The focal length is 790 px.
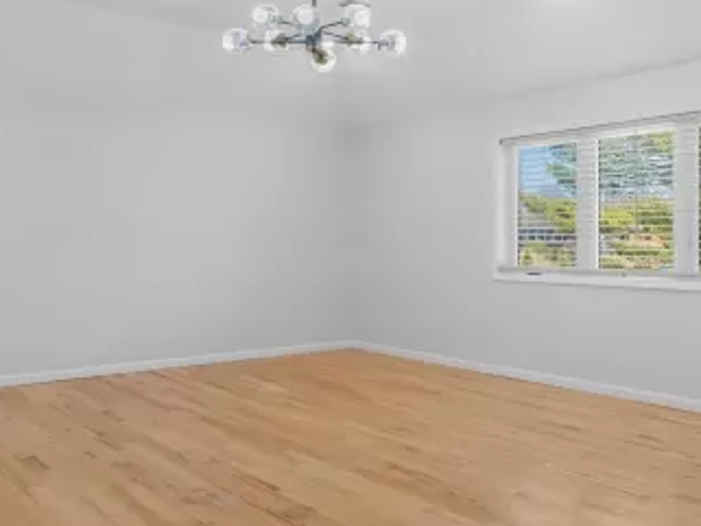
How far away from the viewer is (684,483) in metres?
3.79

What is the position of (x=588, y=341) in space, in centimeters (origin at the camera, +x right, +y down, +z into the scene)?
(186, 61, 614)

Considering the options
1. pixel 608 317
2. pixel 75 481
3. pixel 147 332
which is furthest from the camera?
pixel 147 332

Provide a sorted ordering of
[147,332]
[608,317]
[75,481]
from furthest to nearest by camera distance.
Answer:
1. [147,332]
2. [608,317]
3. [75,481]

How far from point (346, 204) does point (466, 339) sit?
206 cm

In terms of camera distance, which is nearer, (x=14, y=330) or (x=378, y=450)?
(x=378, y=450)

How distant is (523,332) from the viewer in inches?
262

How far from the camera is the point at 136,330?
702cm

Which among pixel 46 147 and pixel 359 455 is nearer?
pixel 359 455

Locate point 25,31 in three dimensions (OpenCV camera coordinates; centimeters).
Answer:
(-235, -168, 564)

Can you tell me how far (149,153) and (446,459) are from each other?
4.17 metres

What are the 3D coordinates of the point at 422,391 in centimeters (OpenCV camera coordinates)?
(56, 99, 611)

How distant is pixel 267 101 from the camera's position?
7466 millimetres

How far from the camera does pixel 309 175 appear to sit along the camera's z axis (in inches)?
318

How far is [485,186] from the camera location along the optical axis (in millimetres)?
6992

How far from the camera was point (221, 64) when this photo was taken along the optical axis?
662 centimetres

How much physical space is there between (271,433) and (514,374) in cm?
266

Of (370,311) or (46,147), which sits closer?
(46,147)

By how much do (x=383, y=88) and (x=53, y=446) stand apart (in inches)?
172

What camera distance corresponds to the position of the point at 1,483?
3.81 meters

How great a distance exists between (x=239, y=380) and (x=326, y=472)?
2.68 meters

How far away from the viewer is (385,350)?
8110 millimetres

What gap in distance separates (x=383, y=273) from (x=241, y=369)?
1.89 m
